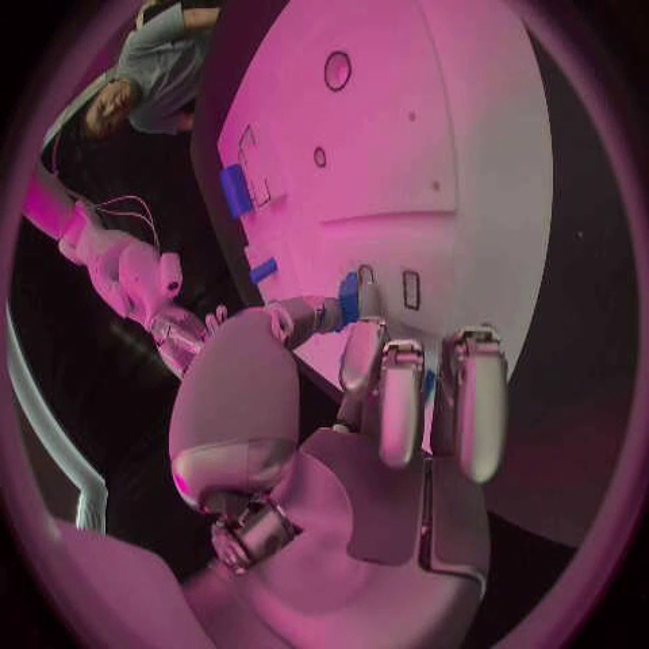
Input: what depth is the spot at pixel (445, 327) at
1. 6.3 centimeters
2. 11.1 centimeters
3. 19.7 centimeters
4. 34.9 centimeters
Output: 2. 11.1 centimeters
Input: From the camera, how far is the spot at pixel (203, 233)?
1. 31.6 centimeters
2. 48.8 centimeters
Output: 2. 48.8 centimeters
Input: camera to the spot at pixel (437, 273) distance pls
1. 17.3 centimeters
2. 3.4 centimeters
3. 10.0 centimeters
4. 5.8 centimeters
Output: 3. 10.0 centimeters
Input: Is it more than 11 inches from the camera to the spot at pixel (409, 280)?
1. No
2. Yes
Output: 1. No
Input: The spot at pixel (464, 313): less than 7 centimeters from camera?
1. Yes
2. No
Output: 2. No
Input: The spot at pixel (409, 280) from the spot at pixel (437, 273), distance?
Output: 2.0 centimeters
